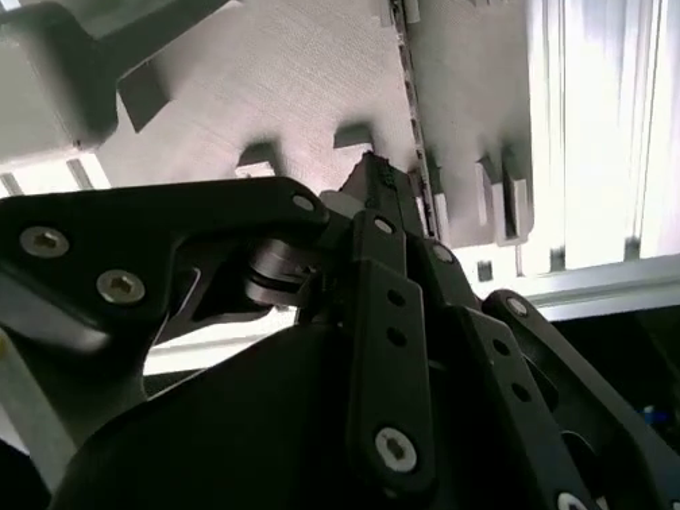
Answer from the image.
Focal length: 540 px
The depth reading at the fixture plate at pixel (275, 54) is 0.227 m.
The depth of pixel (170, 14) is 0.151 m.
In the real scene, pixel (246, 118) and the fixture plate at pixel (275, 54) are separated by 0.033 m, point to point.
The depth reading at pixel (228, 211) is 0.103 m.
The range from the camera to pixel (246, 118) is 0.244 m.
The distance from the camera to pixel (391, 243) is 0.122 m.
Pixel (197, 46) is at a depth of 0.226 m.
